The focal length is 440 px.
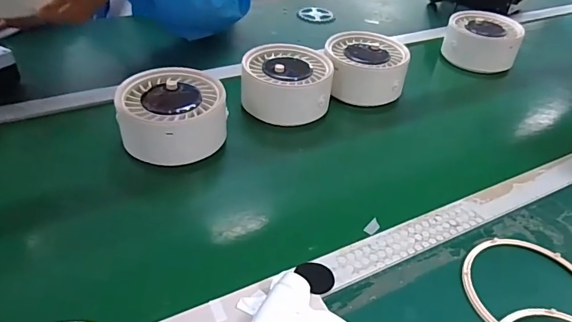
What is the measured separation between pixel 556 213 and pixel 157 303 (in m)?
0.573

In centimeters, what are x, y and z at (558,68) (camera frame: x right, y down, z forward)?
(76.3, -25.9, 122.2)

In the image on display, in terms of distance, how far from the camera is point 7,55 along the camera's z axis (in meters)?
0.668

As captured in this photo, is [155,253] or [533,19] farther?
[533,19]

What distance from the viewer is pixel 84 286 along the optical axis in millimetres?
595

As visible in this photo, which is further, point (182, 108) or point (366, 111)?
point (366, 111)

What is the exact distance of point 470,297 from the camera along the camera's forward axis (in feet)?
1.429

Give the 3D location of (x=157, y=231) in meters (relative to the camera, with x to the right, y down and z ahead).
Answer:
(-0.188, 0.104, 0.639)

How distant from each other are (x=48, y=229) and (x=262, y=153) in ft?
1.026

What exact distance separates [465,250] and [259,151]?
1.100ft

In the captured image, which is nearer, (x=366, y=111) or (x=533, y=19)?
(x=366, y=111)

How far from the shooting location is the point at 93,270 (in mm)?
598

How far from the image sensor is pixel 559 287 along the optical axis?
451 millimetres

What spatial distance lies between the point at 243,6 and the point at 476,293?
0.678m

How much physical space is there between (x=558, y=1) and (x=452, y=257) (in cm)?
171.2

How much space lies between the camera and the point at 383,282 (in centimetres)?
44.5

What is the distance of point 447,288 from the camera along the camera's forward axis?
442 mm

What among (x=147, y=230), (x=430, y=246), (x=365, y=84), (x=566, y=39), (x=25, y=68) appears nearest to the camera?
(x=430, y=246)

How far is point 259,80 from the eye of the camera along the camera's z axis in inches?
24.73

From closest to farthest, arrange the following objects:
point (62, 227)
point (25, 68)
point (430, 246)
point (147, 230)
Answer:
point (430, 246) < point (62, 227) < point (147, 230) < point (25, 68)

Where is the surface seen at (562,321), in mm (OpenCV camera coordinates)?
(261, 151, 412)

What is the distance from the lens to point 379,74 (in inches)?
27.71

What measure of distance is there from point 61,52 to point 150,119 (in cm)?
53.6
